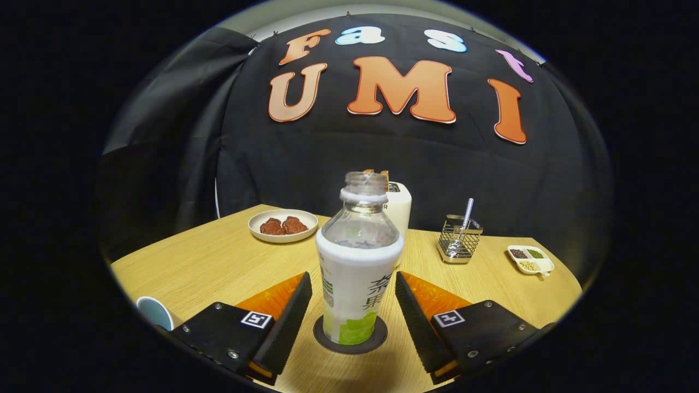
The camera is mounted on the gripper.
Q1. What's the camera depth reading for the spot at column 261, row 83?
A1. 58.4 centimetres.

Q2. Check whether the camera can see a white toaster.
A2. Yes.

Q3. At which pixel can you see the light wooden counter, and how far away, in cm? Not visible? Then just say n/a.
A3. column 218, row 261, 25.9 centimetres

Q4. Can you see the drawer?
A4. No.

